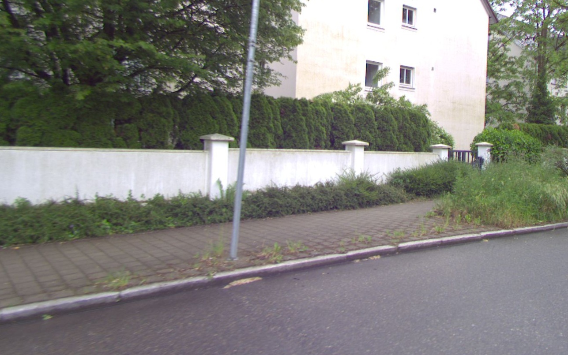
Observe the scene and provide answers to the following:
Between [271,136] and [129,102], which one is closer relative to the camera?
[129,102]

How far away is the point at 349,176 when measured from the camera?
34.7 ft

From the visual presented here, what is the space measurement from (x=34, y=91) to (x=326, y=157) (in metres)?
5.94

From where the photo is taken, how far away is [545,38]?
2476 cm

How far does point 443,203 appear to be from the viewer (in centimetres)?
862

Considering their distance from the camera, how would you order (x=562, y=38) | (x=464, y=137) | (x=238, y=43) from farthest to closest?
(x=562, y=38), (x=464, y=137), (x=238, y=43)

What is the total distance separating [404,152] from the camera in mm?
12266

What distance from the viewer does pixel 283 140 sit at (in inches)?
403

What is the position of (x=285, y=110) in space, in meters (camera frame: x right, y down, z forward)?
(0.05, -1.52, 10.38)

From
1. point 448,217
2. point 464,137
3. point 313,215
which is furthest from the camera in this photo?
point 464,137

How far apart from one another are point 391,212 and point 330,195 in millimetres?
1339

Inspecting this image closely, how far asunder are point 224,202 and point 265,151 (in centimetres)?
168

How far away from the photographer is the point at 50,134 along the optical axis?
24.4 ft

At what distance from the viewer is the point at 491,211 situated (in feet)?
25.7

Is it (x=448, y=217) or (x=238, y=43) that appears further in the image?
(x=238, y=43)

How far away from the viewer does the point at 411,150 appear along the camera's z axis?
12695 mm

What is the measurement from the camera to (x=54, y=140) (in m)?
7.44

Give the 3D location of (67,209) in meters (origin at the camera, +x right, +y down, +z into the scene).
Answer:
(-3.14, 0.43, 6.87)

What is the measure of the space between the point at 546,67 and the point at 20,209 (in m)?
28.4

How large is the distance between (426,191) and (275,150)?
14.7 feet

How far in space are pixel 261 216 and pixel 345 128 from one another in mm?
3967

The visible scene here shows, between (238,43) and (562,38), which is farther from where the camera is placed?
(562,38)

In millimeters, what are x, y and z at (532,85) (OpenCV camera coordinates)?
(18926, -6666, 31203)
